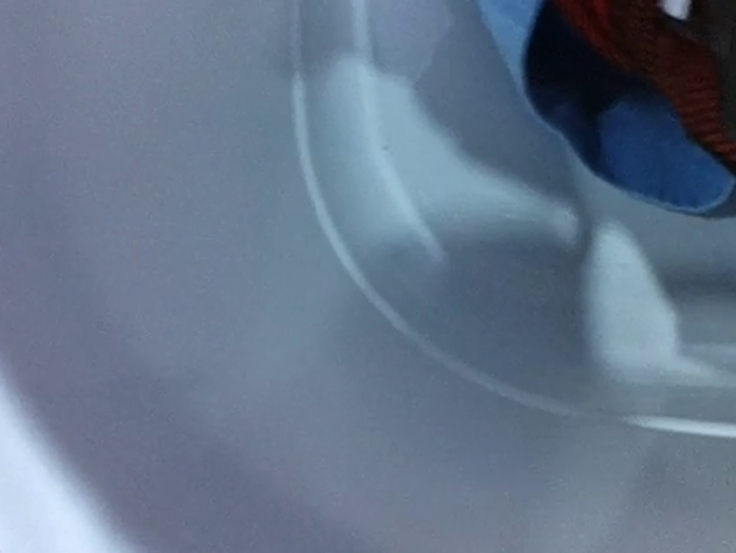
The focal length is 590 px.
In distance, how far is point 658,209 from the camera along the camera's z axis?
0.305ft

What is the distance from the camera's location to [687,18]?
50 millimetres

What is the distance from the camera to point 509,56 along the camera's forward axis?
0.081 meters

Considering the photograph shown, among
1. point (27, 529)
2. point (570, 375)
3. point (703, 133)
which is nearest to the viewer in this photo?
point (27, 529)

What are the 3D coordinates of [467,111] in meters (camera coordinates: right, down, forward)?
(0.018, -0.030, 0.102)

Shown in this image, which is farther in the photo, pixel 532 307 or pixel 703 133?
pixel 532 307

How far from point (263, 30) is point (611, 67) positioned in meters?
0.054

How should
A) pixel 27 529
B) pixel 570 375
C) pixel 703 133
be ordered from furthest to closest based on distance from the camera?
pixel 570 375 > pixel 703 133 > pixel 27 529

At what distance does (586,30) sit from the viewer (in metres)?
0.074

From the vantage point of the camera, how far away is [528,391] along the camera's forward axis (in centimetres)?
7.8

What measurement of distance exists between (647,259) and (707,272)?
0.037ft

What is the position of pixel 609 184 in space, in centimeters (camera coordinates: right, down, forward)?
(4.1, -1.6, 9.5)

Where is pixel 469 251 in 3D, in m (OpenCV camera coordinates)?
(0.017, -0.004, 0.099)

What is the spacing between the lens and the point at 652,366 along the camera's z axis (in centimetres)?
8.7

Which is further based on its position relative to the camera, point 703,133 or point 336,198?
point 336,198

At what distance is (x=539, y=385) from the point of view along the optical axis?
0.080 meters

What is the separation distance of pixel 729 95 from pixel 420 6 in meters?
0.085

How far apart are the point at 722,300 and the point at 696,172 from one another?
0.023 metres

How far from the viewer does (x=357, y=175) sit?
3.85 inches

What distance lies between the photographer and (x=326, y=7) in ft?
0.334

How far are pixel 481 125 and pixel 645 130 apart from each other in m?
0.029

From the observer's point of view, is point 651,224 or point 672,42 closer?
point 672,42
